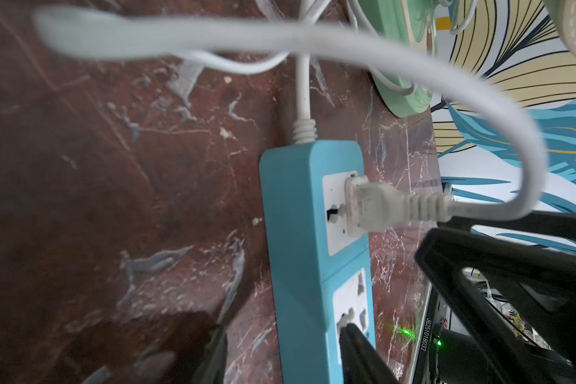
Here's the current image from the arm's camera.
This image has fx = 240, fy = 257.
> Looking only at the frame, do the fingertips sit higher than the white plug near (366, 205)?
No.
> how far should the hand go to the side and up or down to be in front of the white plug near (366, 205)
Right: 4.0 cm and up: 3.6 cm.
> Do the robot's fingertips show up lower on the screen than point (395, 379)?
No.
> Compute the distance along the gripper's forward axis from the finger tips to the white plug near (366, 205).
Approximately 3.6 cm.
